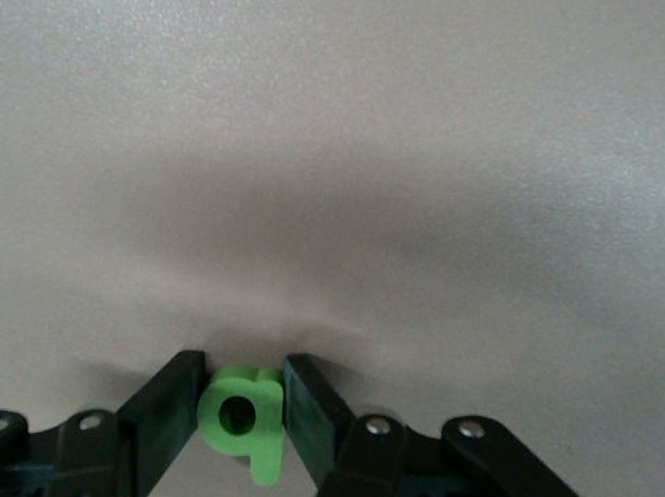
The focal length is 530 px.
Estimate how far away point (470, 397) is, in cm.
15.1
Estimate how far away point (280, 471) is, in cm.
14.7
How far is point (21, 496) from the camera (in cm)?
10.3
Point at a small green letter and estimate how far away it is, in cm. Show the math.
Location: (242, 399)
Endpoints: (198, 426), (281, 426)
Apparent size = 281 − 198 = 83 px
Real size ≈ 2.3 cm
Depth = focal length × real size ÷ apparent size = 530 × 2.3 ÷ 83 = 14.7 cm
